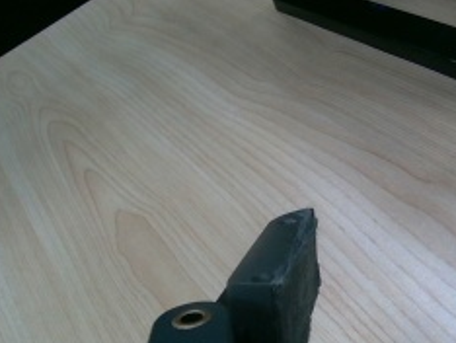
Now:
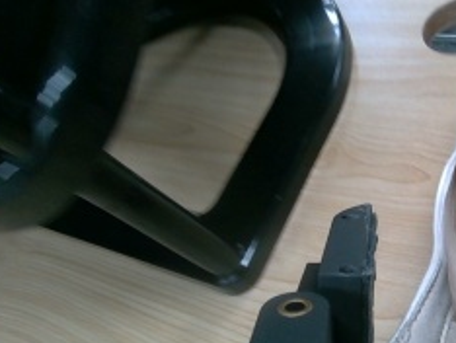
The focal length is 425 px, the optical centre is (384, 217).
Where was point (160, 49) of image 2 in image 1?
out of view
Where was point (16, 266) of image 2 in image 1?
[324, 59]
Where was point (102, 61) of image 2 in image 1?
out of view
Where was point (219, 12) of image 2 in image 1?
out of view
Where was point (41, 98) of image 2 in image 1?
out of view
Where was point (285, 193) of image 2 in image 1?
out of view
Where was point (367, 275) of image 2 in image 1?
on the gripper
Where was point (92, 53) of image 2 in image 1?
out of view
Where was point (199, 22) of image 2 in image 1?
out of view
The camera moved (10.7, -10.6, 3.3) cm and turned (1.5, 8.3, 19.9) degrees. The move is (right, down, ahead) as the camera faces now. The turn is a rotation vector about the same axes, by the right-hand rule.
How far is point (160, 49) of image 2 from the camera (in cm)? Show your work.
In image 1: out of view, so can't triangulate
Estimated depth ≈ 33.1 cm
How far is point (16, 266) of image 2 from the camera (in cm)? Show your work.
In image 1: (324, 59)
Lens distortion: small
Without the rotation = (324, 59) rotated by (-1.5, -8.3, -19.9) degrees = (211, 107)
Disparity in x = 211 - 16 = 195 px
Pixels from centre = 211 - 384 = -173 px
Depth = (focal length × move right - pixels from centre × move ahead) / disparity = (425 × 10.7 - (-173) × 3.3) / 195 = (4547.5 - (-570.9)) / 195 = 5118.4 / 195 = 26.2 cm
